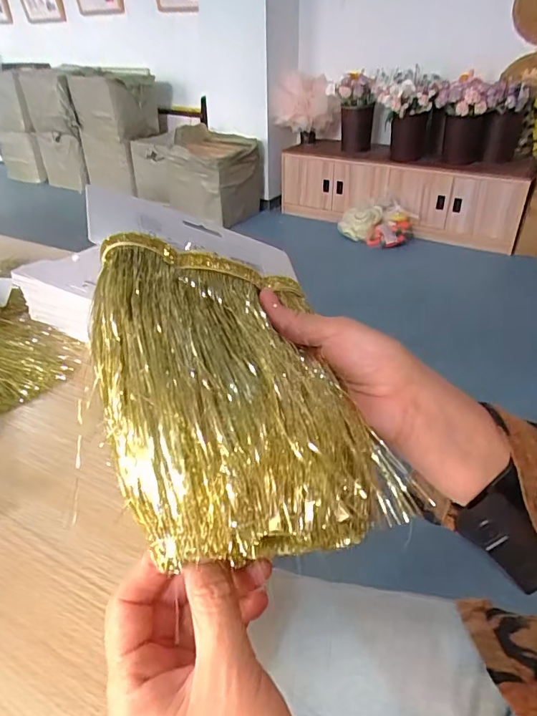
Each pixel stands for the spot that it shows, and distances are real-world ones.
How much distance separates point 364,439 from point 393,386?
0.040 metres

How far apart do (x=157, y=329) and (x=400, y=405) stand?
0.153 meters

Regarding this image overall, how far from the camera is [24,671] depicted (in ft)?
0.896

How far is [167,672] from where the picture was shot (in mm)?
205

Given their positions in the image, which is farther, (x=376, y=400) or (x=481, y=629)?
(x=481, y=629)

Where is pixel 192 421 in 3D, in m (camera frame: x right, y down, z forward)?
(-0.034, 0.029, 0.217)

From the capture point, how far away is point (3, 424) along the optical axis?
17.63 inches

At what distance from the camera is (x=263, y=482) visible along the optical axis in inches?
8.47

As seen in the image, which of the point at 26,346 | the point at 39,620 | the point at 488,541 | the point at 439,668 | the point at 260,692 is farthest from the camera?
the point at 26,346

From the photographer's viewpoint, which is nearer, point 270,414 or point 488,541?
point 270,414

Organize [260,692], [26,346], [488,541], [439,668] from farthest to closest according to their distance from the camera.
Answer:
[26,346], [439,668], [488,541], [260,692]

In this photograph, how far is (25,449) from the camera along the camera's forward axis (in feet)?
1.389

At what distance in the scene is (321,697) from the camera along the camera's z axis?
428 millimetres

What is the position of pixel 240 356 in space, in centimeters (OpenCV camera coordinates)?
(-1.5, -0.1, 25.3)

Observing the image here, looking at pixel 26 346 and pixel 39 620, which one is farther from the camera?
pixel 26 346

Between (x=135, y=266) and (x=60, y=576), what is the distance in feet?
0.708

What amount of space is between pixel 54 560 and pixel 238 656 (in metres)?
0.192

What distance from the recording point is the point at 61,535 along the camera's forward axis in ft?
1.143

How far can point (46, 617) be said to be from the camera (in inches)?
11.78

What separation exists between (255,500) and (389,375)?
4.93 inches

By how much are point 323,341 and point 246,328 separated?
0.188 feet

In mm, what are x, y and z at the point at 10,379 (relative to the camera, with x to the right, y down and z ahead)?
(-263, 22, 488)

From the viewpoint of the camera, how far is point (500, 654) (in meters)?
0.407
